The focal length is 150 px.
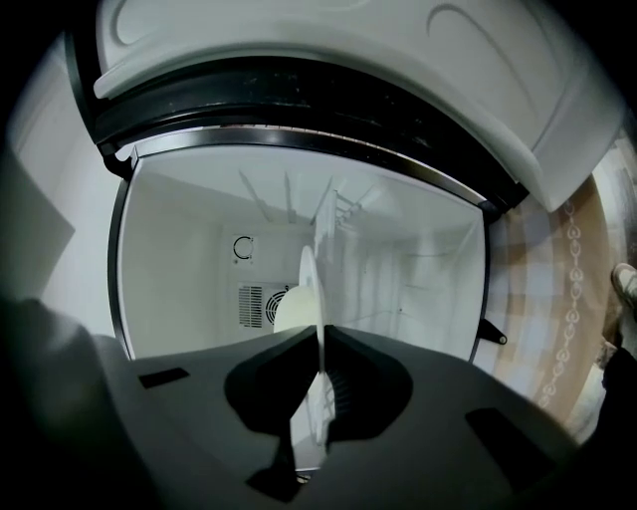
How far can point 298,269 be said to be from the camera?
295mm

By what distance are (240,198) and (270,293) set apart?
190 mm

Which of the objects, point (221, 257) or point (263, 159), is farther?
point (221, 257)

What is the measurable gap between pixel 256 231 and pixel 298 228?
0.084 meters

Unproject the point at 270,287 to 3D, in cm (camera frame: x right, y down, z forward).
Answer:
(-9.9, 6.7, 28.6)

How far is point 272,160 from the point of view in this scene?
0.101m

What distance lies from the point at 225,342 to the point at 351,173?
1.233 ft

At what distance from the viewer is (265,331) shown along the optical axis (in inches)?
11.01

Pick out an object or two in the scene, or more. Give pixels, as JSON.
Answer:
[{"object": "thin plate", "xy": [307, 290]}]

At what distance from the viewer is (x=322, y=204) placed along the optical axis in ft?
0.587

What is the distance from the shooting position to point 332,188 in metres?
0.141

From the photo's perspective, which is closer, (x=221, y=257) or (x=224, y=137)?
(x=224, y=137)

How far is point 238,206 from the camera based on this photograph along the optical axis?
185 millimetres

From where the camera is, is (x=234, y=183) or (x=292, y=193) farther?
(x=292, y=193)

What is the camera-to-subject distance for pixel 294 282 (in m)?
0.293

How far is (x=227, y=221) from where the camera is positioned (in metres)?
0.247

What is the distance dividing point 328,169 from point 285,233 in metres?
0.198

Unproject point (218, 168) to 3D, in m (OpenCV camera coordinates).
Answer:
(-0.086, -0.072, 0.103)
